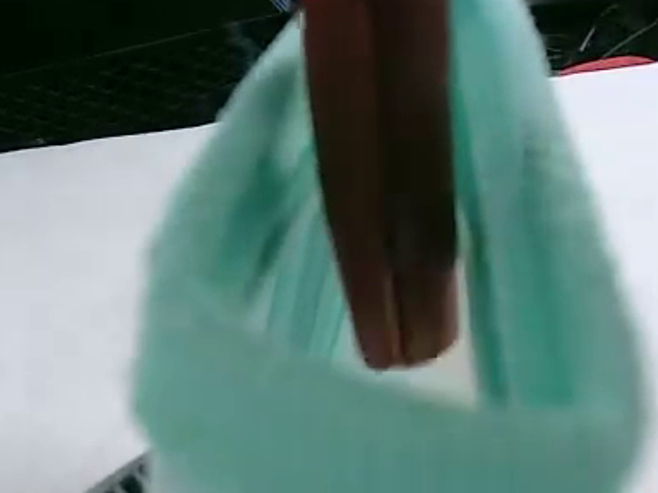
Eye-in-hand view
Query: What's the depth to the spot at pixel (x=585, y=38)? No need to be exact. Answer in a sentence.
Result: In this image, the depth of the spot at pixel (x=585, y=38) is roughly 201cm.
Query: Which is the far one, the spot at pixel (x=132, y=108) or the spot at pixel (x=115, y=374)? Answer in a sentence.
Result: In terms of distance to the camera, between the spot at pixel (x=132, y=108) and the spot at pixel (x=115, y=374) the larger belongs to the spot at pixel (x=132, y=108).
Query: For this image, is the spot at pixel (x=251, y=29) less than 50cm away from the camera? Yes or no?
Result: no
